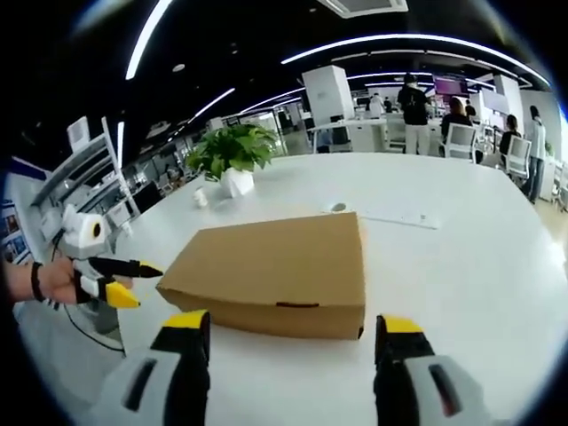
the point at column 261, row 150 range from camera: 64cm
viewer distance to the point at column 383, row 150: 273cm
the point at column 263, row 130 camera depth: 65cm
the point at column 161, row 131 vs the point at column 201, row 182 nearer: The point at column 201, row 182
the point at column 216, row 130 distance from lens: 56cm
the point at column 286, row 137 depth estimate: 522cm
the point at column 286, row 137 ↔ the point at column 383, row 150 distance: 335cm
